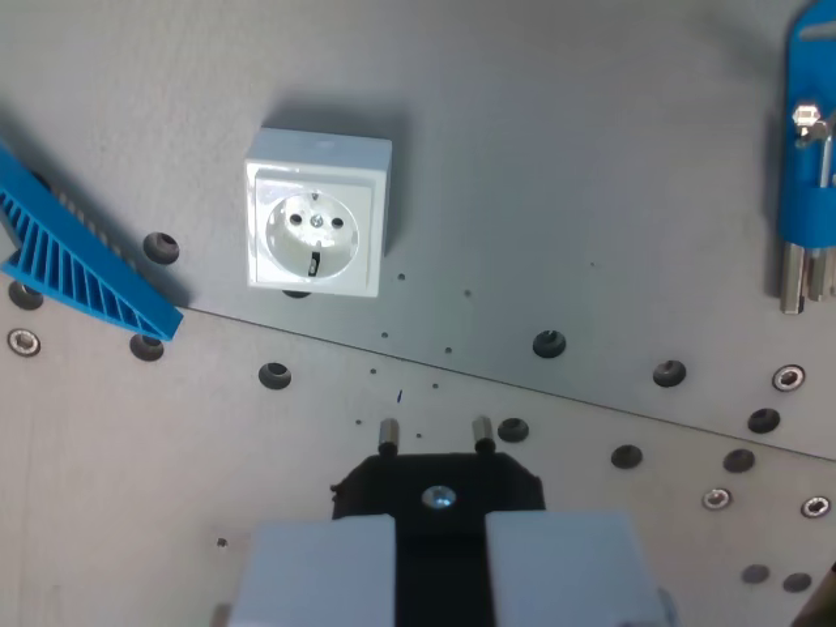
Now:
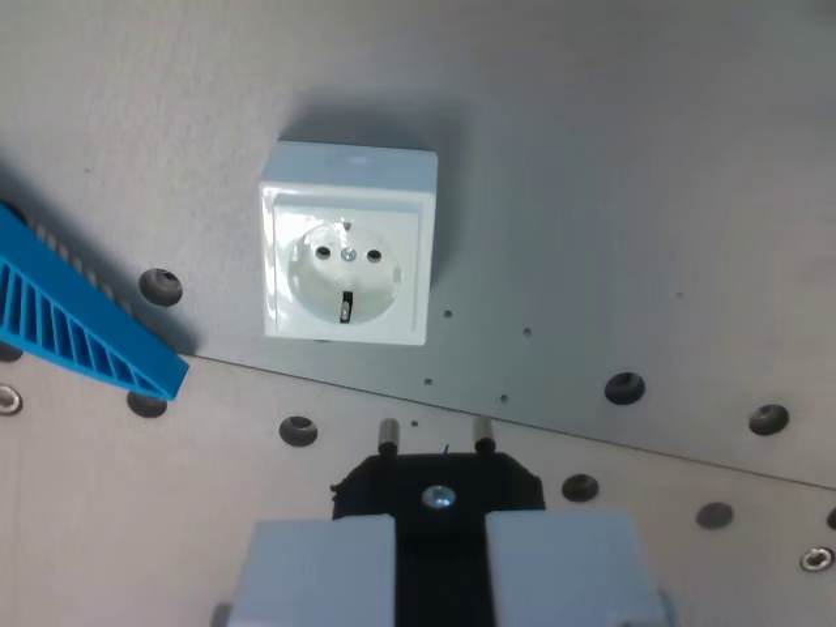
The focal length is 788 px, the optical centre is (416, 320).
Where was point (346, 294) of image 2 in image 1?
[314, 254]
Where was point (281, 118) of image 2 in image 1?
[264, 109]
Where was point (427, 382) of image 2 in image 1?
[384, 335]
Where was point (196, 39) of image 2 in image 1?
[196, 43]
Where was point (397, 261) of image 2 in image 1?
[355, 227]
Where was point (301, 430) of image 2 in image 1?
[277, 376]
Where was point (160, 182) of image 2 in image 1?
[163, 159]
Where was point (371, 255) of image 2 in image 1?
[335, 222]
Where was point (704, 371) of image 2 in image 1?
[615, 331]
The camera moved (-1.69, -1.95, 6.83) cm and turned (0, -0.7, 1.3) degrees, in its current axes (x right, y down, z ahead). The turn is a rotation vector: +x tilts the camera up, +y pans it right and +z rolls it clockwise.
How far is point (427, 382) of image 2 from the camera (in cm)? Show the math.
Match in image 1: (384, 335)
Lens distortion: small
With the camera's turn undone = (384, 335) rotated by (0, 0.7, -1.3) degrees = (394, 336)
Parallax in y = 336 − 382 = -46 px
Pixels from centre = 336 − 320 = 16 px
Depth = (focal length × move down − pixels from centre × move ahead) / parallax = (788 × (-1.95) − 16 × 6.83) / (-46) = (-1536.6 − 109.28) / (-46) = -1645.88 / (-46) = 35.8 cm
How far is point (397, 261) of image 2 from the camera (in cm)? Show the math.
Match in image 1: (355, 227)
Lens distortion: small
With the camera's turn undone = (355, 227) rotated by (0, 0.7, -1.3) degrees = (363, 228)
Parallax in x = 363 − 397 = -34 px
Pixels from centre = 363 − 416 = -53 px
Depth = (focal length × move right − pixels from centre × move ahead) / parallax = (788 × (-1.69) − (-53) × 6.83) / (-34) = (-1331.72 − (-361.99)) / (-34) = -969.73 / (-34) = 28.5 cm
